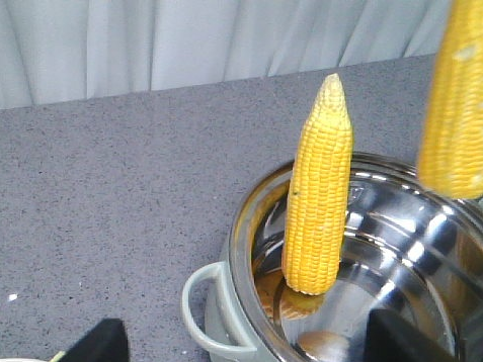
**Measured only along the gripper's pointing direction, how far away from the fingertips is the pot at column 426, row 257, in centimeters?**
30.6 centimeters

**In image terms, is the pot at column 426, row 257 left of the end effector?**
no

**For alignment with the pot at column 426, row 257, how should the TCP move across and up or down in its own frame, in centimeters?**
right by 16.9 centimeters / down by 12.6 centimeters

